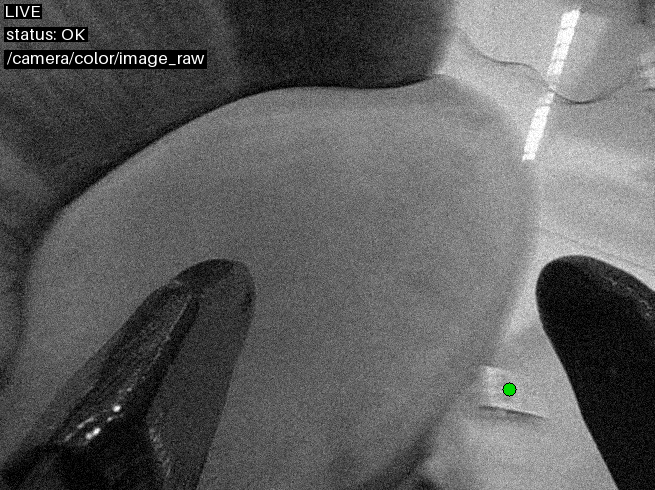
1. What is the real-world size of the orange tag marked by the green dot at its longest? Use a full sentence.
From one end to the other, the orange tag marked by the green dot is roughly 5.9cm.
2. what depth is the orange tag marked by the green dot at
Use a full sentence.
The distance between the lens and the orange tag marked by the green dot is 40.9cm.
